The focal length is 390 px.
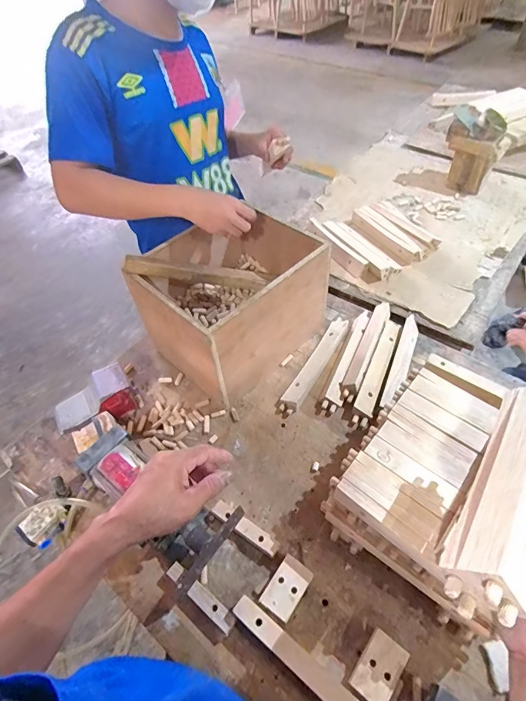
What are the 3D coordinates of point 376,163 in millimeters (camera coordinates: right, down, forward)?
(404, -664, 1381)

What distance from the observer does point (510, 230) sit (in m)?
1.102

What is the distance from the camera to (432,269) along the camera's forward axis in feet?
3.381

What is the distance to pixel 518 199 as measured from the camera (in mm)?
1190

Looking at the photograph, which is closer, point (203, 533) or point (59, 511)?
point (203, 533)

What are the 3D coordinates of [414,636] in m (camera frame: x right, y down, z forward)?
(0.216, 0.409, 0.556)

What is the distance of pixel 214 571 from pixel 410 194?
1.190 metres

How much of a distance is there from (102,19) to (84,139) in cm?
20.0

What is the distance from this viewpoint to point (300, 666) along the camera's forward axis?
0.511 metres

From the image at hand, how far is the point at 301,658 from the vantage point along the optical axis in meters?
0.517

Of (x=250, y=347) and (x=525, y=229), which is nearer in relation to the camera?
(x=250, y=347)

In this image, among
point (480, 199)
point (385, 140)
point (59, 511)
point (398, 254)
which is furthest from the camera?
point (385, 140)

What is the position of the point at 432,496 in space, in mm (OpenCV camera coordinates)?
(229, 197, 526)

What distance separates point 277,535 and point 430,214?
3.289 ft

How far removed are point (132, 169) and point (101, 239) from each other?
1972 millimetres

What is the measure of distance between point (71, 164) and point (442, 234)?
3.098ft

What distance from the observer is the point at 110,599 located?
4.220 ft

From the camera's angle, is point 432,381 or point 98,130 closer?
point 432,381

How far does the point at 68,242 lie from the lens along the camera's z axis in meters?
2.579

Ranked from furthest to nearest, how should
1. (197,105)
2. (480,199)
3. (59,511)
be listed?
(480,199) → (197,105) → (59,511)

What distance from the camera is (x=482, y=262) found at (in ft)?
3.366

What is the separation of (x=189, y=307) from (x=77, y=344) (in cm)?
145.1

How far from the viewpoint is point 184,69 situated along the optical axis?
30.44 inches
